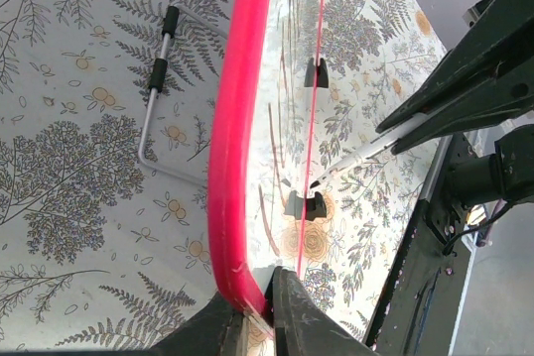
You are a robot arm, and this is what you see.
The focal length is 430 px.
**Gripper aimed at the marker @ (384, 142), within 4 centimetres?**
no

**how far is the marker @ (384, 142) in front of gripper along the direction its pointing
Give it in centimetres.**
Still 13 centimetres.

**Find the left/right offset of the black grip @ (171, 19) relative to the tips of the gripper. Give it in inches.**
Roughly 3 inches left.

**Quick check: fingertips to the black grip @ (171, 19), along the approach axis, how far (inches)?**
About 11 inches, forward only.

